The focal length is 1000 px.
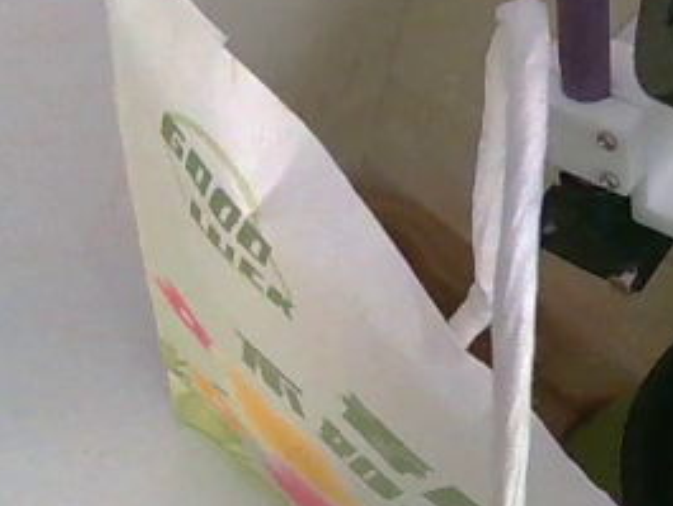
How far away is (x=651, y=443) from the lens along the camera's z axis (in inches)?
9.42

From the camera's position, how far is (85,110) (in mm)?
428

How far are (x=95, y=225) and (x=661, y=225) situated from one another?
0.958 ft

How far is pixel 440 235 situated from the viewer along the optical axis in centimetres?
36.6

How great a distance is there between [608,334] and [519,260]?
281 millimetres

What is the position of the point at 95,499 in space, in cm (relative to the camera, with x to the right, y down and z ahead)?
(-8.4, 8.7, 36.6)

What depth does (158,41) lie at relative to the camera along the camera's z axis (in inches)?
6.02

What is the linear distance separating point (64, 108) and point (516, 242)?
1.214 feet

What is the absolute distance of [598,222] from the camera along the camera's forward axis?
168 mm

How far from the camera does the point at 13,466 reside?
0.368m

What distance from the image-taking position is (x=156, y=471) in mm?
373

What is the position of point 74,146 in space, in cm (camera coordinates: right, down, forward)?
(-10.3, -4.2, 42.1)

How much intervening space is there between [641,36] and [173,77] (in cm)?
7.1

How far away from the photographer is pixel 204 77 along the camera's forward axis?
0.141 meters

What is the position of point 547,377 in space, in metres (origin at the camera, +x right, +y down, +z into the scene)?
(0.076, 0.045, 0.350)

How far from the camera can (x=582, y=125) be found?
158 mm
